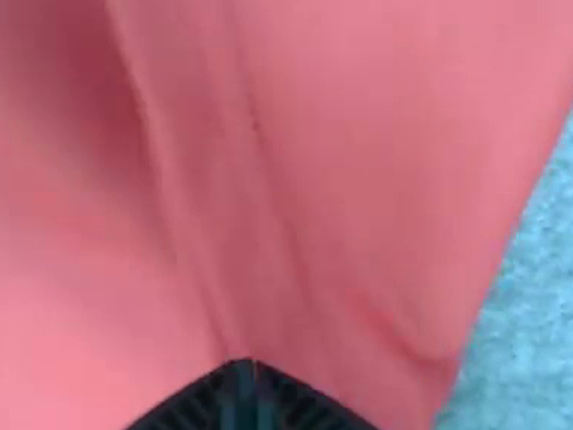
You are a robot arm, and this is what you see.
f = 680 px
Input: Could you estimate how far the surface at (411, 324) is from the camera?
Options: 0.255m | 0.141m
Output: 0.141m
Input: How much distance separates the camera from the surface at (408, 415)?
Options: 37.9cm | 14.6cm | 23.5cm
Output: 14.6cm
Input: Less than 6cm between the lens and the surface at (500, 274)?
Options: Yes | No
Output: No
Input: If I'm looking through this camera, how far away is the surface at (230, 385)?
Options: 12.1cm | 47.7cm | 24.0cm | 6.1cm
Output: 12.1cm
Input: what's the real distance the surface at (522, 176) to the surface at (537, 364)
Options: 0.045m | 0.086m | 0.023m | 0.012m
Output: 0.045m
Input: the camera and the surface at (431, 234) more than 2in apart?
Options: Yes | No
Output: Yes
